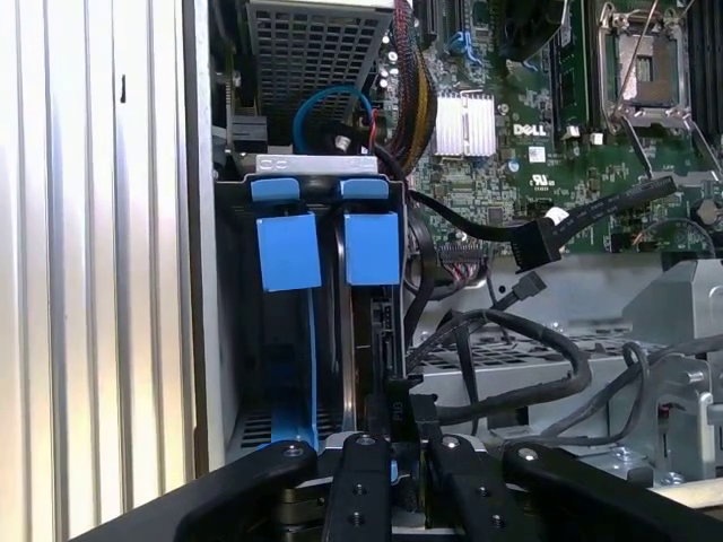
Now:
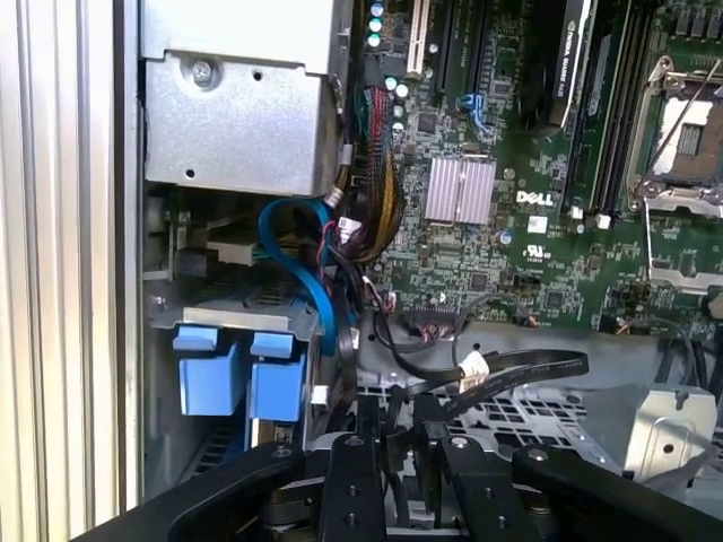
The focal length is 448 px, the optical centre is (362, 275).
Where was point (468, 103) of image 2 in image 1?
[459, 40]
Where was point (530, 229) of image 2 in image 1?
[531, 159]
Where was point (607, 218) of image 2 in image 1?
[599, 135]
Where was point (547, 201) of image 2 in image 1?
[540, 132]
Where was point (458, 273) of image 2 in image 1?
[474, 209]
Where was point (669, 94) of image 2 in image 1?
[619, 31]
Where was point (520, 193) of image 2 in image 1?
[516, 126]
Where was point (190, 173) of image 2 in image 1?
out of view
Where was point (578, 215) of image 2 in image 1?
[576, 133]
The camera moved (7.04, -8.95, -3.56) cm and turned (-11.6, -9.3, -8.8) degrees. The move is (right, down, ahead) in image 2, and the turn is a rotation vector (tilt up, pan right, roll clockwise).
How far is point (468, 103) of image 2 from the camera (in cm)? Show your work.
Same point in image 1: (459, 40)
Lens distortion: small
Corrected for the turn = (459, 40) rotated by (11.6, 9.3, 8.8) degrees = (611, -83)
Parallax in y = -83 - 103 = -186 px
Pixels from centre = -83 - 275 = -358 px
Depth = (focal length * move down - pixels from centre * move ahead) / parallax = (448 * (-8.95) - (-358) * (-3.56)) / (-186) = (-4009.6 - 1274.48) / (-186) = -5284.08 / (-186) = 28.4 cm
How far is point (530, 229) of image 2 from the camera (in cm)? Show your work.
Same point in image 1: (531, 159)
Lens distortion: small
Corrected for the turn = (531, 159) rotated by (11.6, 9.3, 8.8) degrees = (664, 79)
Parallax in y = 79 - 229 = -150 px
Pixels from centre = 79 - 275 = -196 px
Depth = (focal length * move down - pixels from centre * move ahead) / parallax = (448 * (-8.95) - (-196) * (-3.56)) / (-150) = (-4009.6 - 697.76) / (-150) = -4707.36 / (-150) = 31.4 cm
